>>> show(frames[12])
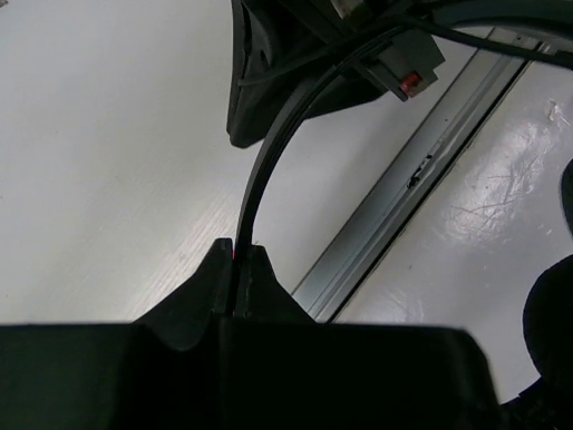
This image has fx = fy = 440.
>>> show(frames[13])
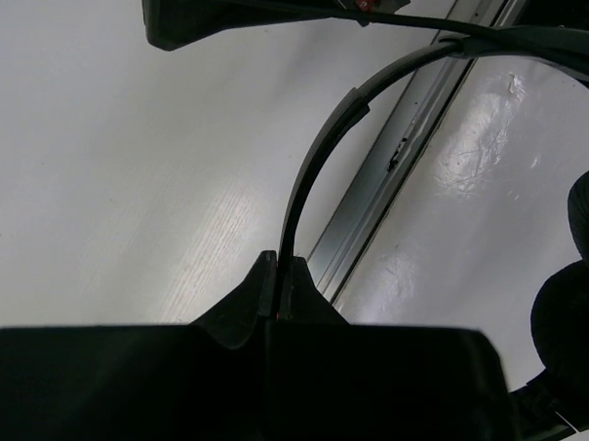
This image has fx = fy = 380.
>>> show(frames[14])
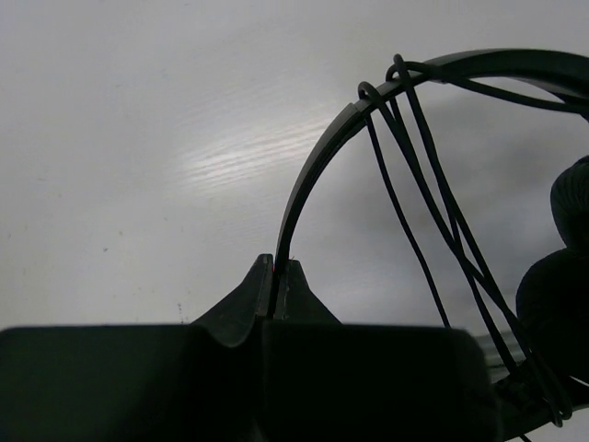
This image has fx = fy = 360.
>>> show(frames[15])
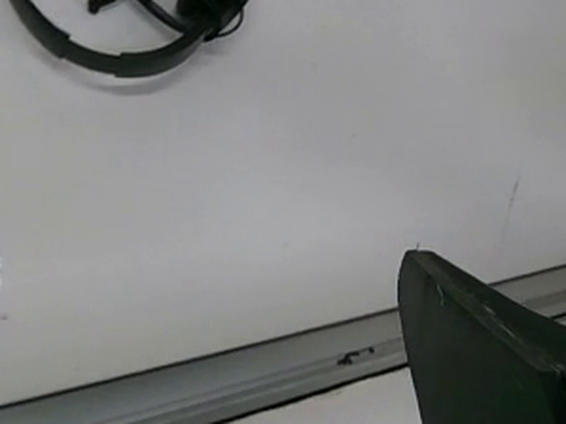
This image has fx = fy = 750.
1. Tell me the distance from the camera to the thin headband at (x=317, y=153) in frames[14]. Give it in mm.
about 116 millimetres
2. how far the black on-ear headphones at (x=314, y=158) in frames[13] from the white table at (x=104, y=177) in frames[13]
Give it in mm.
about 302 millimetres
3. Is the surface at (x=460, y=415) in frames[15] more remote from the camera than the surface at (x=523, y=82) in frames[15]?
no
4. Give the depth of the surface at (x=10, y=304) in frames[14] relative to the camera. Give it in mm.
about 389 millimetres
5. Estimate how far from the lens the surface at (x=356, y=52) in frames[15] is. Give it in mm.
about 621 millimetres
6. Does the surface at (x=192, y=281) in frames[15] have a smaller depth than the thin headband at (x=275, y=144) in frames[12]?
no
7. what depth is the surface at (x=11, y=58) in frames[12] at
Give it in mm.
about 384 millimetres
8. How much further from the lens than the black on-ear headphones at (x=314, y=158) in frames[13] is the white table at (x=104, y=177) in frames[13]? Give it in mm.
about 241 millimetres
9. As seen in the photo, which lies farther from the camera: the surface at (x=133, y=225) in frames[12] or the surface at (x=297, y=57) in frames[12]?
the surface at (x=133, y=225) in frames[12]
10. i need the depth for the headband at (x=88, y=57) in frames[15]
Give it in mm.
about 453 millimetres
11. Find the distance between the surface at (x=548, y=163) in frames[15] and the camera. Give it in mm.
about 730 millimetres
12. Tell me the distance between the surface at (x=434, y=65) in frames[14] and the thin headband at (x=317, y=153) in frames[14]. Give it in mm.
about 42 millimetres
